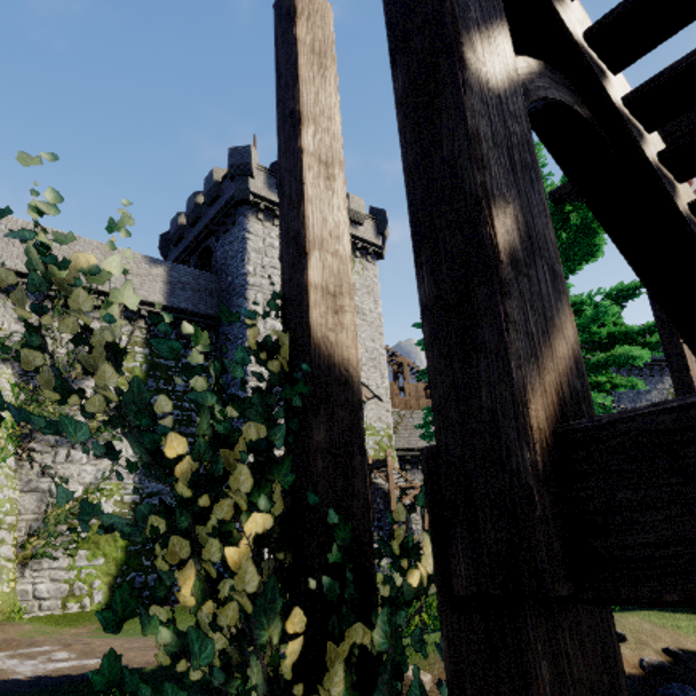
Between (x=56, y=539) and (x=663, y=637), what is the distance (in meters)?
22.1

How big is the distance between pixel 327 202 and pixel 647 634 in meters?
4.99

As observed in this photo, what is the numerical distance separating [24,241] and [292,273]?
1.22m

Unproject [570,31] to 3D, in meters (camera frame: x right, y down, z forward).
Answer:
(1.02, -1.45, 2.37)

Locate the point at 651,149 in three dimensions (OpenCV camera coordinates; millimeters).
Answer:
(1631, -1057, 2733)

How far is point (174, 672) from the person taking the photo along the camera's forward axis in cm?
998

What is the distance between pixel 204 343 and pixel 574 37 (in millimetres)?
2242

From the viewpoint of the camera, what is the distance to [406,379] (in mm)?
36366

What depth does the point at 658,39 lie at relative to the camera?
2.48 metres

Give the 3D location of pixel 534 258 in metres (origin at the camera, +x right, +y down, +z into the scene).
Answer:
(0.53, -0.25, 1.44)

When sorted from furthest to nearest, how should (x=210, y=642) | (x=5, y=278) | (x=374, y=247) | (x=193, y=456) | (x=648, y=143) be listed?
(x=374, y=247), (x=648, y=143), (x=5, y=278), (x=193, y=456), (x=210, y=642)

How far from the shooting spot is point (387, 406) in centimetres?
3047

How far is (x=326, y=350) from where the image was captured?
263 cm

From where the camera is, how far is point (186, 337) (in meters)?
27.1

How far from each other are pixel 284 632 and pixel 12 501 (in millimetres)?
21854

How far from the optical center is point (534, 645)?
42.8 inches

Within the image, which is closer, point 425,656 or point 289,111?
point 425,656

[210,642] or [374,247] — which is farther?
[374,247]

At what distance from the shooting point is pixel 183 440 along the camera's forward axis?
5.67 feet

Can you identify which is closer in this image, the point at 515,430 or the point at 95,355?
the point at 515,430

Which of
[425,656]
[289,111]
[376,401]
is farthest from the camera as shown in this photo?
[376,401]

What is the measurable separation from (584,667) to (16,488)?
78.4ft

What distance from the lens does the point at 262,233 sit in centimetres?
2866
